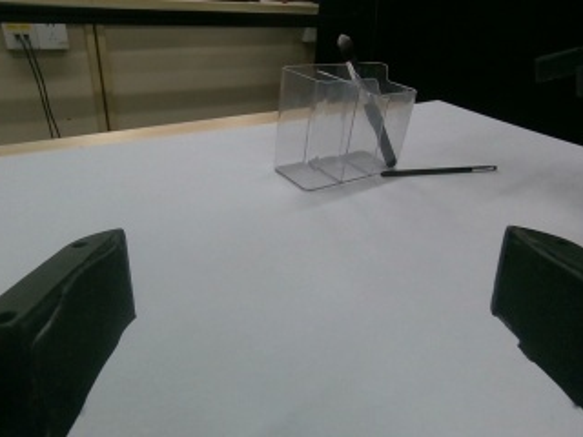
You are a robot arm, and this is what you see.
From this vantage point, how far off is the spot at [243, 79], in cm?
163.7 cm.
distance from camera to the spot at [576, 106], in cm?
91.5 cm.
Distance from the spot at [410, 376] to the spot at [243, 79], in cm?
160.1 cm.
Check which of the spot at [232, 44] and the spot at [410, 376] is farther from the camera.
The spot at [232, 44].
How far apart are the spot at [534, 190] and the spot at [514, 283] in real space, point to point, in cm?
40.0 cm.
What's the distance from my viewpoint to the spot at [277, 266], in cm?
26.9 cm.
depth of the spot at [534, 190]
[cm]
42.7 cm.
